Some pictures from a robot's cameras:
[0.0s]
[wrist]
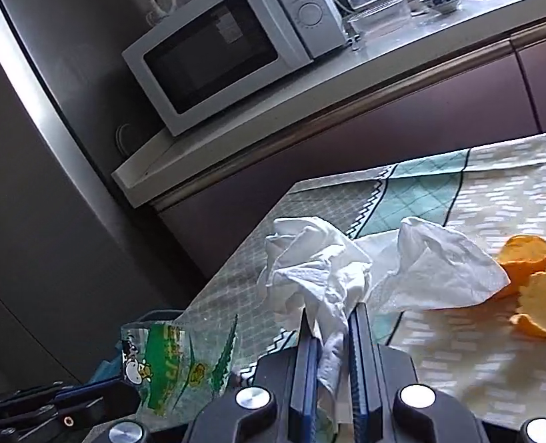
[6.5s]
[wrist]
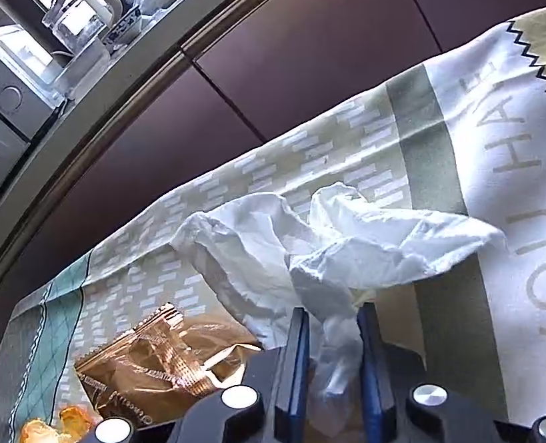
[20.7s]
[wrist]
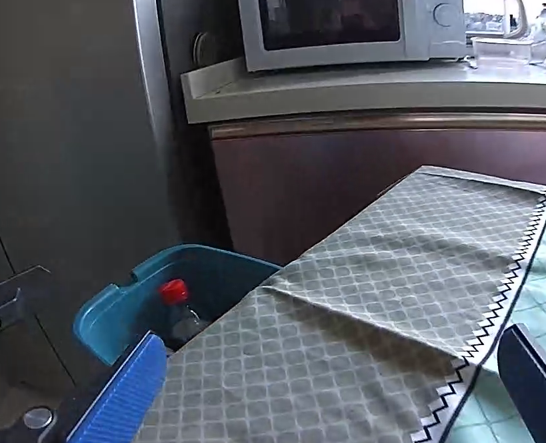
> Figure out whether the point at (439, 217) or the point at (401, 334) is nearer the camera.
point at (401, 334)
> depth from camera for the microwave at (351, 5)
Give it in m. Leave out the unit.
0.695
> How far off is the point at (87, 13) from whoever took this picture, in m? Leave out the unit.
0.527
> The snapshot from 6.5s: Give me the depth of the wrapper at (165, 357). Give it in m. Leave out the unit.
0.151
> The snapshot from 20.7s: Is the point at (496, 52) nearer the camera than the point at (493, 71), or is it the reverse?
point at (493, 71)
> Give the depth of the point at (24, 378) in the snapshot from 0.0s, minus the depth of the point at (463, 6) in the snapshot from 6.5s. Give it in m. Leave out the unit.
0.544
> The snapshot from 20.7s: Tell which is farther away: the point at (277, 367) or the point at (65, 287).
point at (65, 287)
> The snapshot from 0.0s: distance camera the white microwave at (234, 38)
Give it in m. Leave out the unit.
0.783
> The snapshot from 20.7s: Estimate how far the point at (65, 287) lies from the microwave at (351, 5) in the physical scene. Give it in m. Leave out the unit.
0.829
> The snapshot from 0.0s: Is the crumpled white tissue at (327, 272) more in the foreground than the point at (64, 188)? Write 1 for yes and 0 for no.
1
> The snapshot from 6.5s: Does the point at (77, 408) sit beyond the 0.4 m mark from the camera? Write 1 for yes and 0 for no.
0
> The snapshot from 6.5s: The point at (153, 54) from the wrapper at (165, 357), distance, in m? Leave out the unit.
0.467
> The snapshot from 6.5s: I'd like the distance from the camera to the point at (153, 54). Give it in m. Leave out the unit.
0.506
